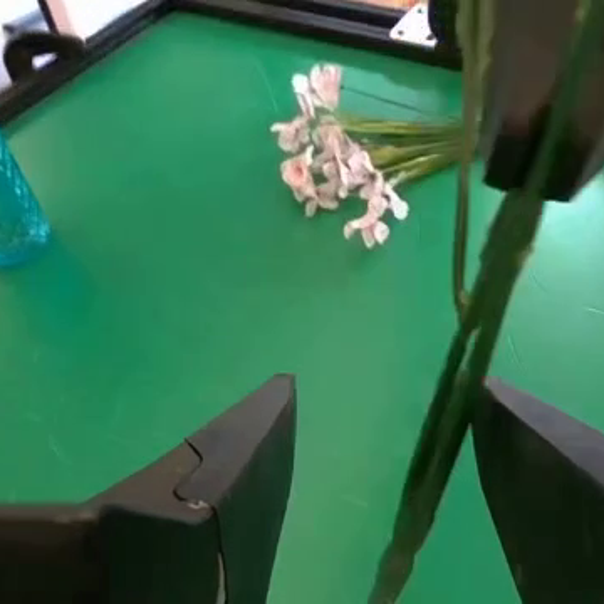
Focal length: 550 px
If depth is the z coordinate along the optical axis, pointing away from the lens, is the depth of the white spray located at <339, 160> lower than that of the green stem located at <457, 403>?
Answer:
no
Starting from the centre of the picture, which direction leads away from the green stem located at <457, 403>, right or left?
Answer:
left
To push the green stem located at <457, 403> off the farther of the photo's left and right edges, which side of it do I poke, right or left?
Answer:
right
